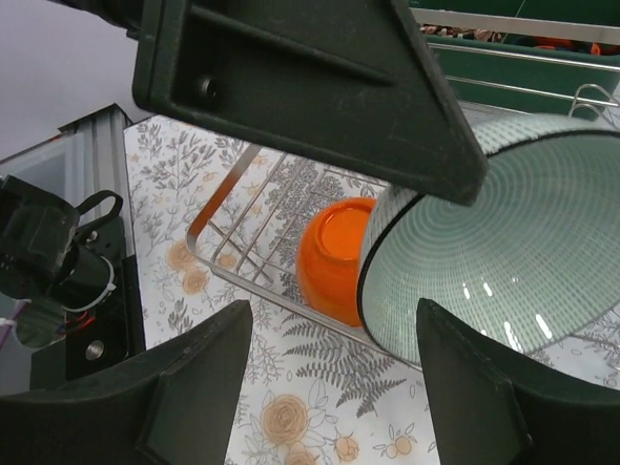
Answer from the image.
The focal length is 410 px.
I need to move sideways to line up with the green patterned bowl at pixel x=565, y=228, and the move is 9.3 cm right.
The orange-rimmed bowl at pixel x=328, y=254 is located 16.4 cm from the end effector's fingertips.
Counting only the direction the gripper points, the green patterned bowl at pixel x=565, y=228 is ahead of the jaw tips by 3.3 cm.
